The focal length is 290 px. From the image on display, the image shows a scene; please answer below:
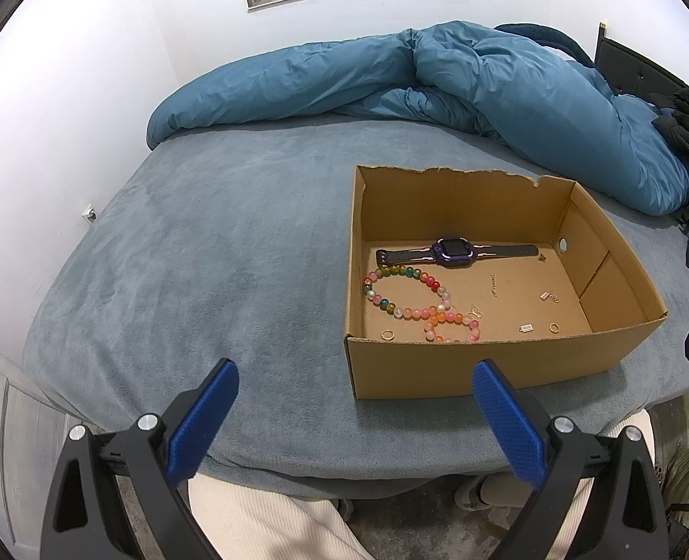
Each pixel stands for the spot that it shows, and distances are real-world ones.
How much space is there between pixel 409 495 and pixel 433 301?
1.909 ft

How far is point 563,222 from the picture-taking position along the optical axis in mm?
315

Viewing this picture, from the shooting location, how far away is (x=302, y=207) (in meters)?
0.436

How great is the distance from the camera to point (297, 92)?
0.602 metres

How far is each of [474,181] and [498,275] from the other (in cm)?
11.9

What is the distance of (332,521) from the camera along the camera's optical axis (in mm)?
250

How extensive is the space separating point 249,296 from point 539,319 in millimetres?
342

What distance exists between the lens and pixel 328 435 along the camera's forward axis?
0.226m

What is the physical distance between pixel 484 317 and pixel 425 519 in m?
0.607

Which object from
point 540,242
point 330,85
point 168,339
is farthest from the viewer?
point 330,85

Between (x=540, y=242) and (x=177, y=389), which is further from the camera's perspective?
(x=540, y=242)

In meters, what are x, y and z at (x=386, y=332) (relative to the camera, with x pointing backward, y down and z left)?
(-0.290, 0.054, -0.043)

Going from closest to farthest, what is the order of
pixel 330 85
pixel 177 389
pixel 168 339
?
pixel 177 389, pixel 168 339, pixel 330 85

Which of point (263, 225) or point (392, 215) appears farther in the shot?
point (263, 225)

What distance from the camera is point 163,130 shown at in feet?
2.358

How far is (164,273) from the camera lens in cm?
36.2

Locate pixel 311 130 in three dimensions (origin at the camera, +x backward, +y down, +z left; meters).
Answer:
(-0.652, -0.371, 0.084)

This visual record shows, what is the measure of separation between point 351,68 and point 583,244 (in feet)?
2.024

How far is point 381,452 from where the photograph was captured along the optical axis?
0.703ft

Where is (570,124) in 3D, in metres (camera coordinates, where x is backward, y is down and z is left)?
(-0.347, -0.285, -0.405)

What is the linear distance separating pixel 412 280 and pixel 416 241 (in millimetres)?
63

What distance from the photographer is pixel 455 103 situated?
1.862ft

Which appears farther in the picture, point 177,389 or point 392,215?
point 392,215
